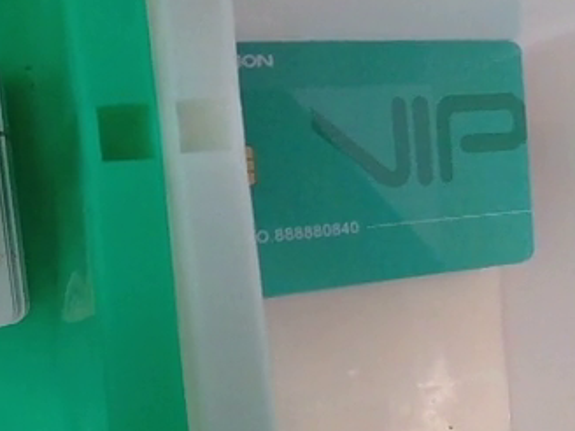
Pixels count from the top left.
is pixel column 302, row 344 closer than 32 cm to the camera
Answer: Yep.
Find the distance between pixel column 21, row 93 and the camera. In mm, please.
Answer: About 137 mm.
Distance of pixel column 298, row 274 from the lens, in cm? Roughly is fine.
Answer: About 15 cm.
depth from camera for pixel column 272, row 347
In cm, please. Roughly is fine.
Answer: About 17 cm.
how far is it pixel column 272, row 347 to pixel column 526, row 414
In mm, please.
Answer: About 76 mm.
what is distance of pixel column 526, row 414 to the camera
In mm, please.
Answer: About 191 mm.
